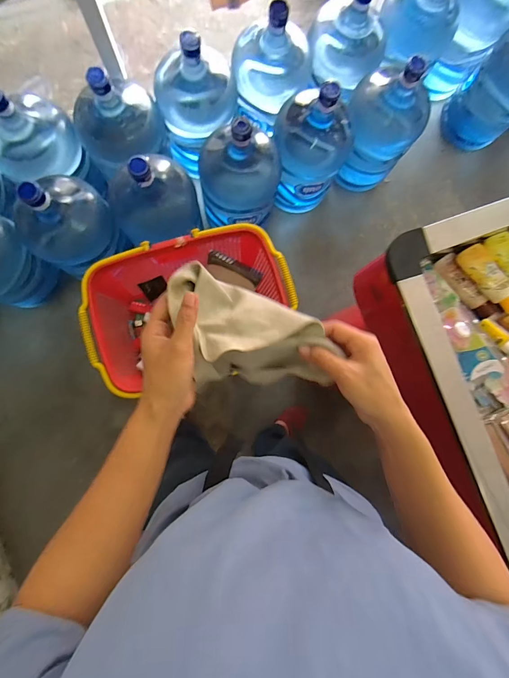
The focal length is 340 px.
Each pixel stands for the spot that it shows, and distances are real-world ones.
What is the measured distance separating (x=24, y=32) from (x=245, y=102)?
3.560ft

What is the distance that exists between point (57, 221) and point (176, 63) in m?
0.619

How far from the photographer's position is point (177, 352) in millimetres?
338

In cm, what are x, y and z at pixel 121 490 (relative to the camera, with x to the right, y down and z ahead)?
(-12.3, 14.0, 31.6)

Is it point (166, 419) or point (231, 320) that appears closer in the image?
point (166, 419)

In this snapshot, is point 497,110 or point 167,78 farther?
point 497,110

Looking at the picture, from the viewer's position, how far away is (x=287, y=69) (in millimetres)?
1155

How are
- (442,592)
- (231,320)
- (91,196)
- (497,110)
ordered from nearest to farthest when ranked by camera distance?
(442,592) → (231,320) → (91,196) → (497,110)

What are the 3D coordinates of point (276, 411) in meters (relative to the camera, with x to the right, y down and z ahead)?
(0.091, 0.299, 1.400)

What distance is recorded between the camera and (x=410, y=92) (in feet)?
3.433

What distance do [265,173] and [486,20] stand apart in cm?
107.1

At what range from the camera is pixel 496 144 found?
1.565 meters

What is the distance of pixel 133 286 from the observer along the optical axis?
72.8 cm

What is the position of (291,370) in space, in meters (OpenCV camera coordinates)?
(0.044, 0.038, 0.409)

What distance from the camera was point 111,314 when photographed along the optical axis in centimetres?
71.3

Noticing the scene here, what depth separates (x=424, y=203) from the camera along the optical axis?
4.956ft

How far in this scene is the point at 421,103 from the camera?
1155 millimetres

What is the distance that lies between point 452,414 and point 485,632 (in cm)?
31.2

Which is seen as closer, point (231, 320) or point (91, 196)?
point (231, 320)

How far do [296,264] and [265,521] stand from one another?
126.5cm

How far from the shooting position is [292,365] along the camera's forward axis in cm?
40.6

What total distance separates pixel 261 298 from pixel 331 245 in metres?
1.191

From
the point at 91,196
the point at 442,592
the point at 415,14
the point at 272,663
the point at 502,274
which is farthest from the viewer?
the point at 415,14
